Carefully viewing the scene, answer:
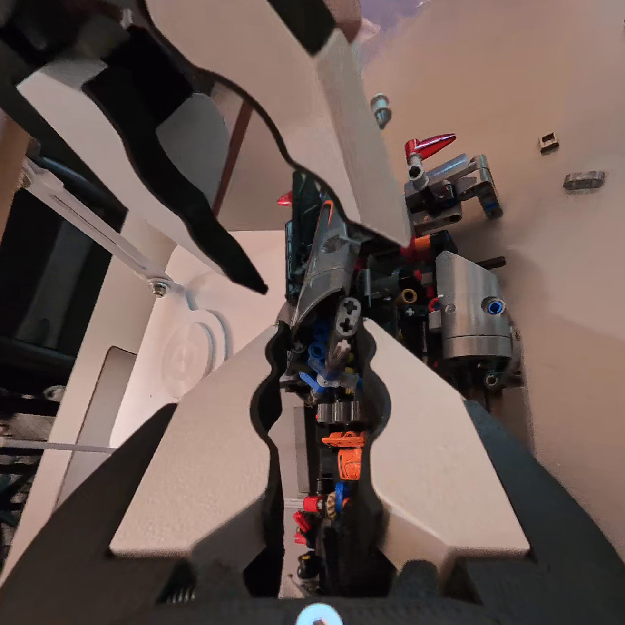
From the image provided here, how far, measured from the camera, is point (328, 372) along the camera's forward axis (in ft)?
0.453

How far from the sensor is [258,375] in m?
0.102

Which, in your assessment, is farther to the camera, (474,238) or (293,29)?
(474,238)

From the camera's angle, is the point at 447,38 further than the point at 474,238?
Yes

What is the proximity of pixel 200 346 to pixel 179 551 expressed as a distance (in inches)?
9.82

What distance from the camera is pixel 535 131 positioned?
211 mm

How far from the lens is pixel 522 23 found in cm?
23.9

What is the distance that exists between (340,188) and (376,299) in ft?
0.201

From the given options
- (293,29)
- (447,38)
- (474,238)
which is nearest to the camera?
(293,29)

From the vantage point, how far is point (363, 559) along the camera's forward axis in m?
0.132

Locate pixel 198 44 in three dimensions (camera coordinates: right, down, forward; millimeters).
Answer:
(-26, -60, 99)

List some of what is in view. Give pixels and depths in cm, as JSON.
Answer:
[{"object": "lego model", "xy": [340, 353], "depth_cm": 13.0}]

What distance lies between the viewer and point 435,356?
16.3 cm

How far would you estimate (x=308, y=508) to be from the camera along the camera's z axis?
174 millimetres

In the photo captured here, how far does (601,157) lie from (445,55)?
5.06 inches

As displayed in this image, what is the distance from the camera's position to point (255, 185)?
0.343 m

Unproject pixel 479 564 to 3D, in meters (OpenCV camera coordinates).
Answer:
(0.026, 0.040, 0.055)

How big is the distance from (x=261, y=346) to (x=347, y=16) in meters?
0.092
